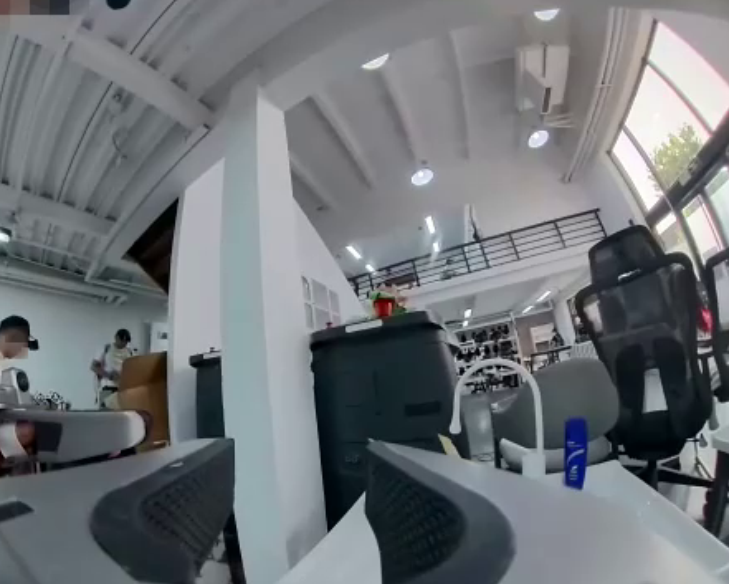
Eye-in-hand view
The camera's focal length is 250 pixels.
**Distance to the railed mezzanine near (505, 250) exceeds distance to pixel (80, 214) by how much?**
4.33 m.

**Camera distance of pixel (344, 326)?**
0.87 m.

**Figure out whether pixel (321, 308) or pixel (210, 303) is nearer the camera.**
Pixel (210, 303).

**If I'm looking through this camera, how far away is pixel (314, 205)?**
6.78 m.

